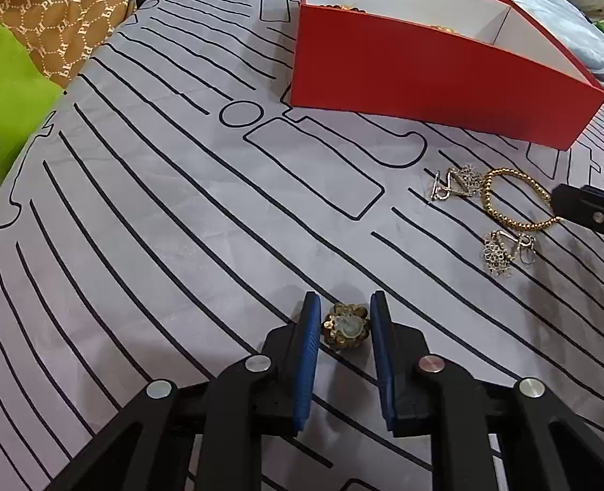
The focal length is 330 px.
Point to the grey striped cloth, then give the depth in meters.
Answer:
[155,242], 0.138 meters

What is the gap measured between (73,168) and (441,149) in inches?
8.53

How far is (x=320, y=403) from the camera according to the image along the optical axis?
11.4 cm

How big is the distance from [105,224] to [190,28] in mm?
198

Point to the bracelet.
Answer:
(509, 172)

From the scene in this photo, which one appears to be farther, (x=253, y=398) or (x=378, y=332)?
(x=378, y=332)

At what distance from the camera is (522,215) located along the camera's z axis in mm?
165

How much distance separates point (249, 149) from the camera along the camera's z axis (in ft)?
0.547

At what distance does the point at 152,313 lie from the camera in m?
0.124

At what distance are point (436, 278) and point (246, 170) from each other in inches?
4.15

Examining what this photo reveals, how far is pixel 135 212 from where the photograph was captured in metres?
0.143

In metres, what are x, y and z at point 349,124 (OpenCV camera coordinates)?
(0.027, -0.071, 0.184)

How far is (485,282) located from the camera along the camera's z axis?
5.64 inches

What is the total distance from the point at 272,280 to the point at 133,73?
0.599 feet

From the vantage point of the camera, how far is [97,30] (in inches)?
10.07

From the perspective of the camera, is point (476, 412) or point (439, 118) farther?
point (439, 118)

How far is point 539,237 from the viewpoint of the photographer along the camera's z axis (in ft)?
0.522

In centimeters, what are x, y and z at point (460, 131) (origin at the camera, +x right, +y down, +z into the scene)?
(10.5, -7.5, 19.2)

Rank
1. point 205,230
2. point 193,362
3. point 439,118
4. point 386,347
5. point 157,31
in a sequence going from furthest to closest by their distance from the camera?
1. point 157,31
2. point 439,118
3. point 205,230
4. point 193,362
5. point 386,347
